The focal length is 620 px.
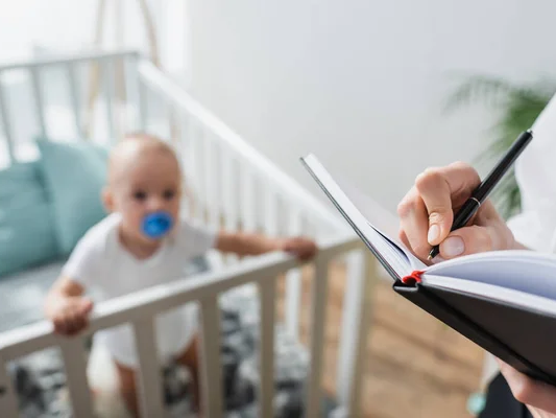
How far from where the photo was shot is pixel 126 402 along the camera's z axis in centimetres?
127

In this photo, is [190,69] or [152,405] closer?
[152,405]

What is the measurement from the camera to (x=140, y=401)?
3.78 ft

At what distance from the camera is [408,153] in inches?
71.0

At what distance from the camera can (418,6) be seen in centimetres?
165

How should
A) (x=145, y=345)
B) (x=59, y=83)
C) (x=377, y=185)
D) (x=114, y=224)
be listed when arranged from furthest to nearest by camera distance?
1. (x=59, y=83)
2. (x=377, y=185)
3. (x=114, y=224)
4. (x=145, y=345)

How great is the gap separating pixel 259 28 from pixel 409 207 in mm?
1679

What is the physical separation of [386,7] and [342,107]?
328 mm

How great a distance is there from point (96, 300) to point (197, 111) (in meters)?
0.58

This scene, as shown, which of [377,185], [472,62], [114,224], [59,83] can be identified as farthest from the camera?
[59,83]

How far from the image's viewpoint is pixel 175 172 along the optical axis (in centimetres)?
121

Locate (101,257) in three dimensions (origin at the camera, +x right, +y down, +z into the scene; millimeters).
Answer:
(-334, 92, 1184)

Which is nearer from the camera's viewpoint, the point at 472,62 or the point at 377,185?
the point at 472,62

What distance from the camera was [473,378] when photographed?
174 cm

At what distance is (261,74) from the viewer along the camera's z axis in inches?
83.8

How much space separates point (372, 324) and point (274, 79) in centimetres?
86

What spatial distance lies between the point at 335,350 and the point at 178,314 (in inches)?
27.2

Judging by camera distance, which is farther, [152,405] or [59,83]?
[59,83]

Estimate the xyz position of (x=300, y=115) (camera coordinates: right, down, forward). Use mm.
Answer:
(75, -305, 2041)

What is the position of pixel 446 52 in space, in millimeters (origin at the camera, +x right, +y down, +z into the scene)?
(445, -411, 1641)

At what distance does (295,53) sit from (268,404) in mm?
1170

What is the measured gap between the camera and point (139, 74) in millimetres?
1972

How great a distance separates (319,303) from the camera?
118 centimetres
